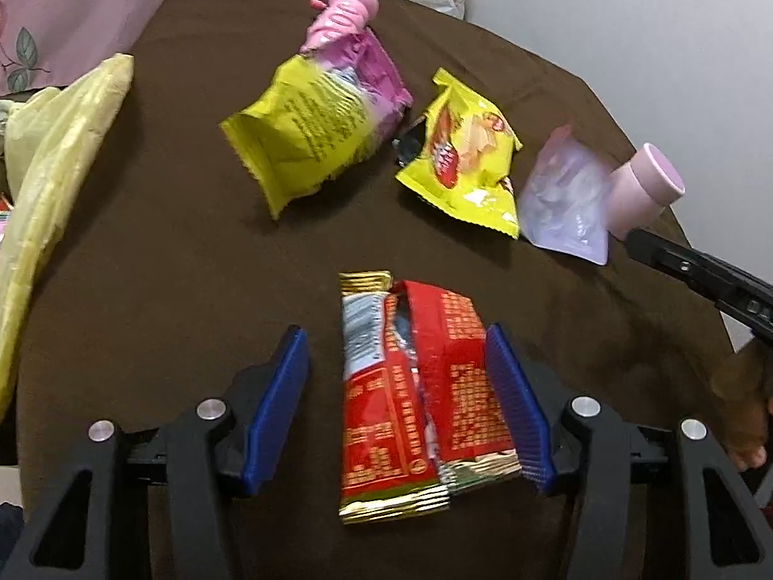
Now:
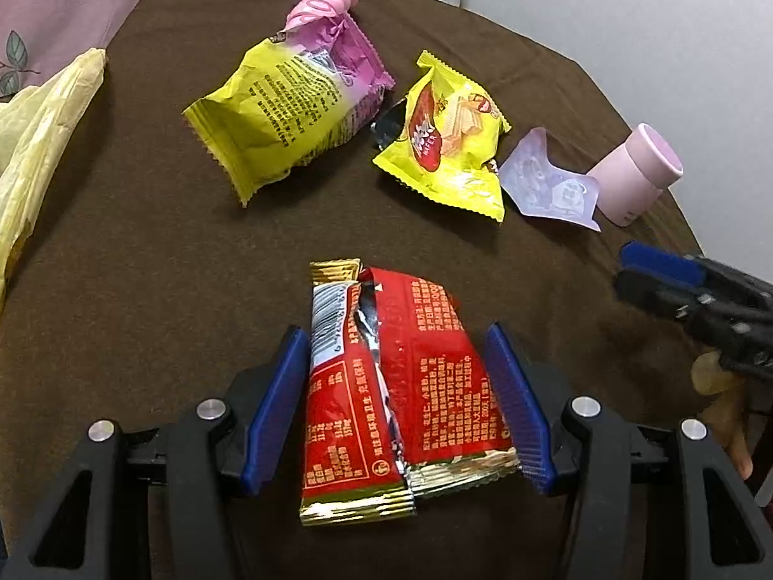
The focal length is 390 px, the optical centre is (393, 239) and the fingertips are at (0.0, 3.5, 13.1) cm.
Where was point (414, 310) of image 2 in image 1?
[445, 320]
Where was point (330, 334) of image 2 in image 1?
[367, 342]
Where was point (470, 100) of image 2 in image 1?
[484, 118]
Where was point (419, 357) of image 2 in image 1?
[450, 363]
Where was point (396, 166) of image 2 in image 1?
[418, 183]
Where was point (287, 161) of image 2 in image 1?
[317, 176]
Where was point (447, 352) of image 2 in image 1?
[475, 359]
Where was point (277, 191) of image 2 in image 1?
[306, 204]
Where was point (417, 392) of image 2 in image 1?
[449, 396]
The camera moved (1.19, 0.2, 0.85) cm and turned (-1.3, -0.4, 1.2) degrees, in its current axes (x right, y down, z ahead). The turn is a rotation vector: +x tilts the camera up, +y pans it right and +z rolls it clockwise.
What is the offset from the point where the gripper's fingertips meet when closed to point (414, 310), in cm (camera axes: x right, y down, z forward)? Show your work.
In image 1: (445, 320)
Lens distortion: small
With the camera's turn undone = (445, 320) rotated by (1.3, 0.4, -1.2) degrees = (449, 310)
Shift in x = 449 - 414 = 35 px
Pixels from centre = 449 - 393 = 56 px
Depth = (focal length * move right - pixels from centre * move ahead) / shift = (390 * 1.19 - 56 * 0.85) / 35 = (464.1 - 47.6) / 35 = 416.5 / 35 = 11.9 cm
Right of the camera = (x - centre x) * depth / focal length = (414 - 393) * 11.9 / 390 = 0.6 cm
Down from the camera = (y - centre y) * depth / focal length = (310 - 239) * 11.9 / 390 = 2.2 cm
From the fingertips = (right, down, depth) - fingertips = (0.6, 2.2, 11.9) - (0.0, 3.5, 13.1) = (0.6, -1.3, -1.2) cm
Between the fingers? maybe
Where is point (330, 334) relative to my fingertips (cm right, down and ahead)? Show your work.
In image 1: (367, 342)
Lens distortion: small
With the camera's turn undone = (367, 342) rotated by (1.3, 0.4, -1.2) degrees = (372, 333)
Shift in x = 372 - 330 = 42 px
Pixels from centre = 372 - 393 = -21 px
Depth = (focal length * move right - pixels from centre * move ahead) / shift = (390 * 1.19 - (-21) * 0.85) / 42 = (464.1 - (-17.85)) / 42 = 481.95 / 42 = 11.5 cm
Right of the camera = (x - centre x) * depth / focal length = (330 - 393) * 11.5 / 390 = -1.9 cm
Down from the camera = (y - centre y) * depth / focal length = (334 - 239) * 11.5 / 390 = 2.8 cm
From the fingertips = (right, down, depth) - fingertips = (-1.9, 2.8, 11.5) - (0.0, 3.5, 13.1) = (-1.9, -0.7, -1.6) cm
Between the fingers? yes
